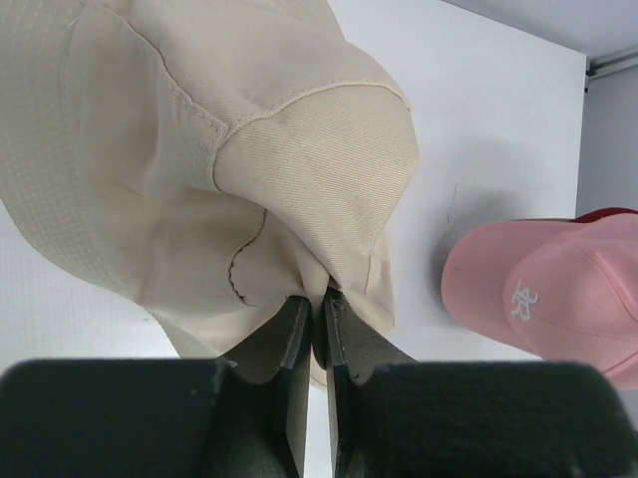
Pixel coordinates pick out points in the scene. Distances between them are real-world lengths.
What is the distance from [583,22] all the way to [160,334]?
27.93 inches

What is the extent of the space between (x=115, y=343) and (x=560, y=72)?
0.74 metres

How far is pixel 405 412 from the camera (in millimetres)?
36

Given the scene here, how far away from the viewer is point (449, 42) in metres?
0.52

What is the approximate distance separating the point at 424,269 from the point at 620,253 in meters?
0.22

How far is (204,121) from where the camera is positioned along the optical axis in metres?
0.12

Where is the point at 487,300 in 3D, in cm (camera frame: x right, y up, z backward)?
(19.9, -6.6, -46.6)

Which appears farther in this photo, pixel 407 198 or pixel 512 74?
pixel 512 74

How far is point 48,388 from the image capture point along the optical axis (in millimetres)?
32

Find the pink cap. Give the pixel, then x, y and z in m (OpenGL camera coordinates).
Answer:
(558, 299), at (0.231, -0.053, -0.377)

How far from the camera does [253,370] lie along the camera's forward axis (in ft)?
0.22

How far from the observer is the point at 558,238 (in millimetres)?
419

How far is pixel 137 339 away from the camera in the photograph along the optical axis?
14.75 inches

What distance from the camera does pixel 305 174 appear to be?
0.12 meters

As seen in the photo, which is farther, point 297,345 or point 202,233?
point 202,233

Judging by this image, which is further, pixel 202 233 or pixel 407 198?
pixel 407 198

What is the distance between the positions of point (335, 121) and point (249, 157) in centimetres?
3.1

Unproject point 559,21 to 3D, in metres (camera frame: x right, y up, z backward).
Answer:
(0.350, 0.329, -0.569)
